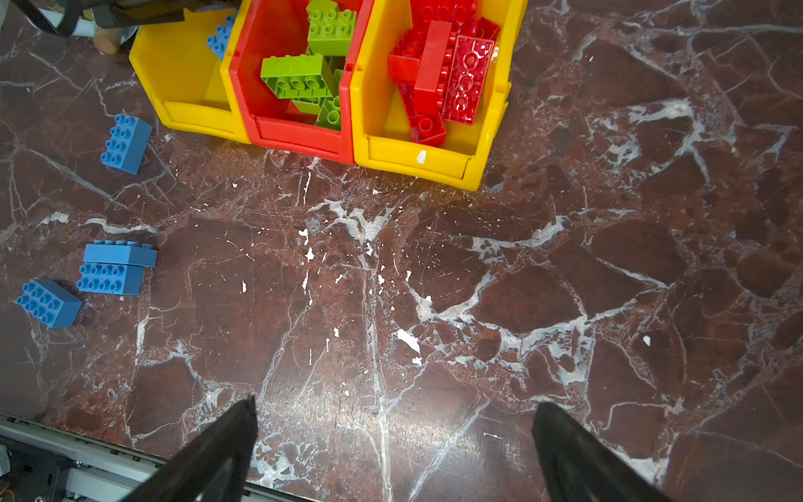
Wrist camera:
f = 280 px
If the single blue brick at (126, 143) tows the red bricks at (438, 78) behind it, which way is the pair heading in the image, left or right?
left
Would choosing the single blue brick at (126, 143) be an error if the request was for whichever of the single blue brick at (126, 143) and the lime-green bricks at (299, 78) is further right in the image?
yes
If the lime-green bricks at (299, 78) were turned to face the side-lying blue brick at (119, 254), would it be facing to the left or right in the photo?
left
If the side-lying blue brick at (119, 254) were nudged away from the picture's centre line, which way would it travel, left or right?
left
